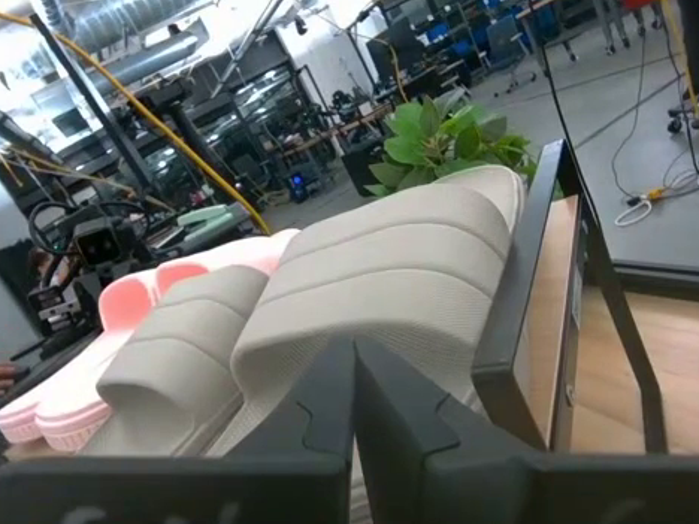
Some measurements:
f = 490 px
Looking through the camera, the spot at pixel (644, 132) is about 3.31m away.
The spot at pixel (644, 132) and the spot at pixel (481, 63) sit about 2.51m from each other.
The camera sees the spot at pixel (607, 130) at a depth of 3.74m.
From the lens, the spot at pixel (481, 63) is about 5.39m away.
